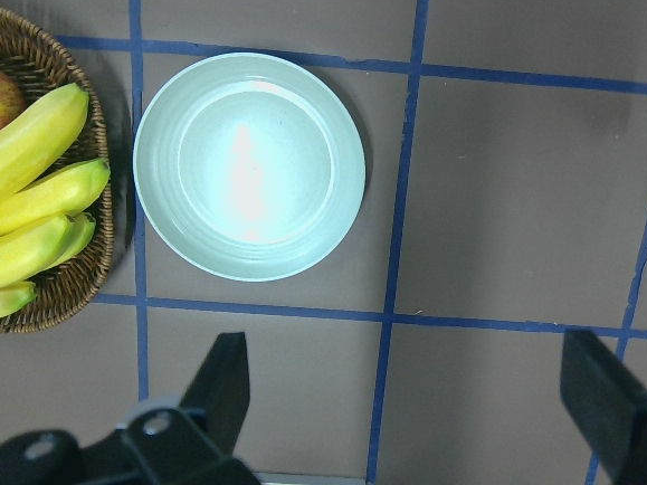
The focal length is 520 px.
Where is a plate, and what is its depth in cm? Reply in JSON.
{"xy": [248, 167], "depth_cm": 46.4}
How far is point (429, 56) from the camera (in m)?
0.450
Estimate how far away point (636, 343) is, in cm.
52.7
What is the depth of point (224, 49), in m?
0.445
